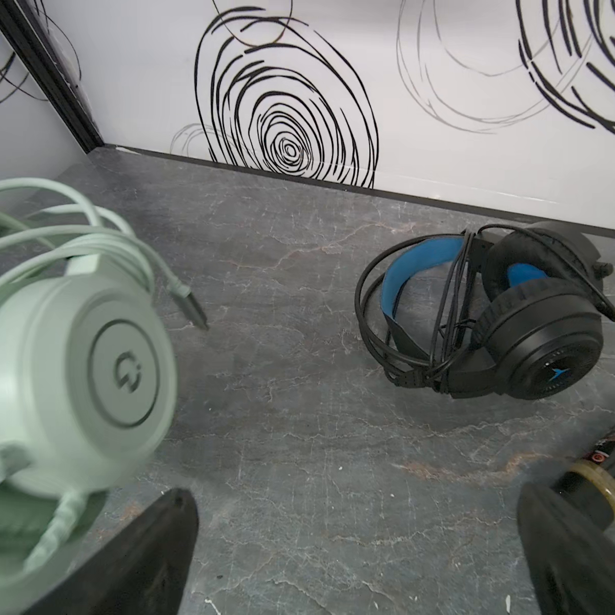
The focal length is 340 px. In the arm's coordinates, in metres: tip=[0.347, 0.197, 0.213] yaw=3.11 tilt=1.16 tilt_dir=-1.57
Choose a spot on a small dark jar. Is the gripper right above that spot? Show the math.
Small dark jar: pixel (614, 474)
Spot straight below the gripper: (372, 568)
Offset right in the picture: about 0.173 m
Offset up in the picture: about 0.045 m
Picture right, in the arm's axes = (cos(yaw), sin(yaw)) = (cos(3.11), sin(3.11)) = (-1.000, 0.032)
Picture up, in the arm's axes = (-sin(yaw), cos(yaw)) = (-0.032, -1.000)
Move = offset right * picture right + offset up * picture up = 0.173 * (-1.000, 0.032) + 0.045 * (-0.032, -1.000) = (-0.174, -0.039) m
New position = tip + move = (0.347, 0.197) + (-0.174, -0.039) = (0.173, 0.158) m
Length of the move = sqrt((-0.174)^2 + (-0.039)^2) = 0.178 m
Lined up (within 0.02 m)? 0.178 >= 0.02, so no
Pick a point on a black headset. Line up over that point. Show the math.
Black headset: pixel (513, 314)
Spot straight below the gripper: (372, 568)
Offset right in the picture: about 0.115 m
Offset up in the picture: about 0.140 m
Picture right, in the arm's axes = (cos(yaw), sin(yaw)) = (cos(3.11), sin(3.11)) = (-1.000, 0.032)
Picture up, in the arm's axes = (-sin(yaw), cos(yaw)) = (-0.032, -1.000)
Move = offset right * picture right + offset up * picture up = 0.115 * (-1.000, 0.032) + 0.140 * (-0.032, -1.000) = (-0.119, -0.136) m
New position = tip + move = (0.347, 0.197) + (-0.119, -0.136) = (0.228, 0.061) m
Length of the move = sqrt((-0.119)^2 + (-0.136)^2) = 0.181 m
Already lined up (within 0.02 m)? 0.181 >= 0.02, so no
